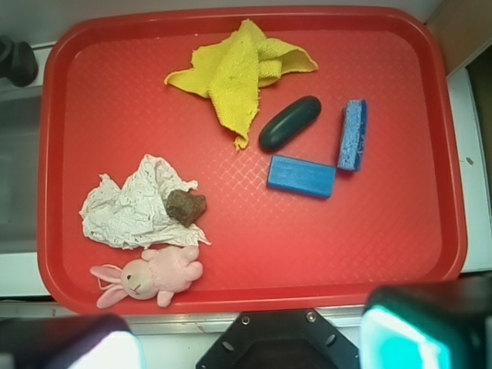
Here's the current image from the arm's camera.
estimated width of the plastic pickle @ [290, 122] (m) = 0.03
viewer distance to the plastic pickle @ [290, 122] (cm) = 28
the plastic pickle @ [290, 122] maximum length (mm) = 72
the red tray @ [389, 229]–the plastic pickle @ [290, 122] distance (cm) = 14
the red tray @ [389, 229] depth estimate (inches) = 12
